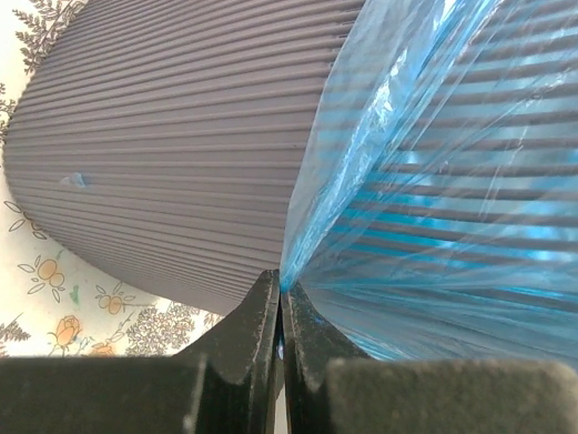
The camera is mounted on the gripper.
(1) Estimate the distance from the camera to the spot at pixel column 439, row 223. [cm]
Solution: Somewhere near 12.0 cm.
(2) Say the depth of the spot at pixel column 46, row 4. [cm]
Solution: Somewhere near 25.5 cm.
(3) Give me the depth of the spot at pixel column 567, row 324. [cm]
Solution: 11.0 cm, roughly.
(4) need distance the spot at pixel column 340, row 0 to the spot at pixel column 567, row 324
[cm]
Solution: ~11.6 cm
(5) What depth would a depth sensor at the camera report for the spot at pixel column 42, row 222 (cm)?
Solution: Approximately 24.6 cm.
(6) What distance is the spot at pixel column 0, row 336 from the camera at (cm)?
Solution: The spot at pixel column 0, row 336 sits about 24.1 cm away.
